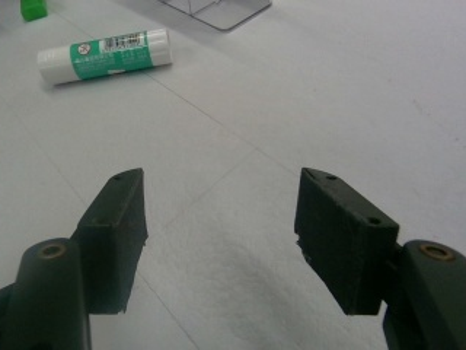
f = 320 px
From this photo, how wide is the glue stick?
2.3 cm
